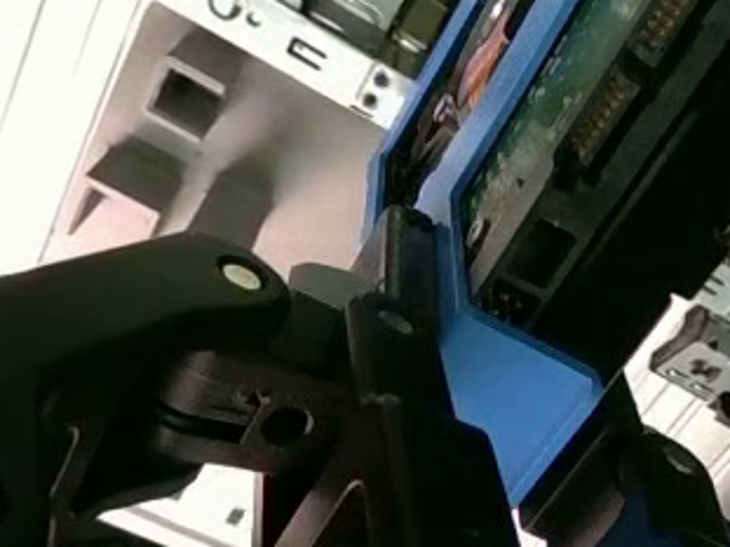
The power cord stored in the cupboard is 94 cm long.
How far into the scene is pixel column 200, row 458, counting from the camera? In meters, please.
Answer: around 0.107 m
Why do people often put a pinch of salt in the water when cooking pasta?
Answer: It seasons the pasta as it cooks.
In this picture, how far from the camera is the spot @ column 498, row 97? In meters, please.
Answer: around 0.164 m
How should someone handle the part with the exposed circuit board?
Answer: Gently, by its frame, without touching the electronics
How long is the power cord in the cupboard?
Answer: 94 cm
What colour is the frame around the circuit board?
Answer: Blue
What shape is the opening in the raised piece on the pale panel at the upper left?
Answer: It is a dark, roughly square opening with a lighter rim.
